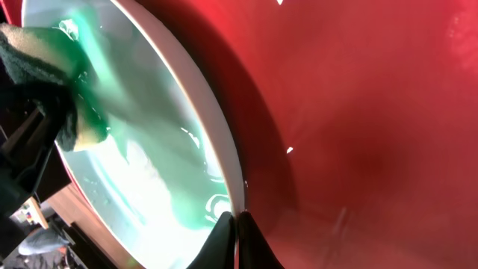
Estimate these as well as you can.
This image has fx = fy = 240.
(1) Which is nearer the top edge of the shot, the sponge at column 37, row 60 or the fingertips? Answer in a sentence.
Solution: The sponge at column 37, row 60 is closer to the top edge than the fingertips.
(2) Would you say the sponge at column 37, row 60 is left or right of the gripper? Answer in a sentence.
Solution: In this image, the sponge at column 37, row 60 sits on the gripper's left.
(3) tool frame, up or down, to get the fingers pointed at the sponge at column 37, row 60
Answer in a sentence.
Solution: For pointing at the sponge at column 37, row 60, the required vertical shift in the gripper's frame is up.
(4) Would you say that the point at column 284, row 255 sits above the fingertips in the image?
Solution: No.
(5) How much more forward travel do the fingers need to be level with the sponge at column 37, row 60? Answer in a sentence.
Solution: The approach depth from the fingertips to the sponge at column 37, row 60 is about 0.067 metres.
